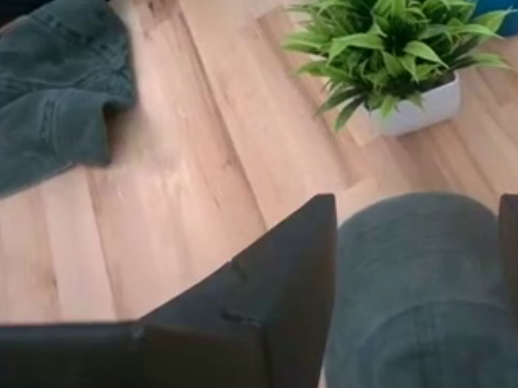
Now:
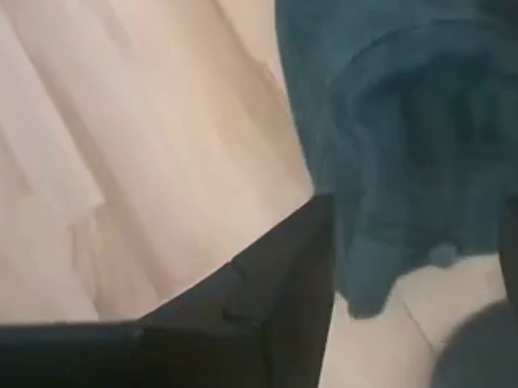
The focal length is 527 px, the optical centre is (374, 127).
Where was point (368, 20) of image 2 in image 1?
[397, 290]
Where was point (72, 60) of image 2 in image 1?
[143, 285]
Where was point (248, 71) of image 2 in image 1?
hidden
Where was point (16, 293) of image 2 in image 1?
out of view
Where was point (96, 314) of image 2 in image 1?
out of view
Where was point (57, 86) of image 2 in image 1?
[125, 306]
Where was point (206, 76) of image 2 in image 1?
hidden
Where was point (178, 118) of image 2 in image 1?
hidden
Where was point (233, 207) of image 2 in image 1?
out of view
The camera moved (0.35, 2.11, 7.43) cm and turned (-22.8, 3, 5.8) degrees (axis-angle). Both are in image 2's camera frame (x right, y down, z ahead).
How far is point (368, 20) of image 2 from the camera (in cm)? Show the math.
Same point in image 1: (397, 290)
Lens distortion: small
With the camera's turn undone = (397, 290) rotated by (22.8, -3, -5.8) degrees = (374, 74)
Parallax in y = 74 - 20 = 54 px
Pixels from centre = 74 - 127 = -53 px
Depth = (focal length × move down - pixels from centre × move ahead) / parallax = (527 × 2.11 - (-53) × 7.43) / 54 = (1111.97 - (-393.79)) / 54 = 1505.76 / 54 = 27.9 cm
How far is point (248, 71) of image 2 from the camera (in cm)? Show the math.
Same point in image 1: hidden, so can't triangulate
Depth by eye ≈ 32.8 cm
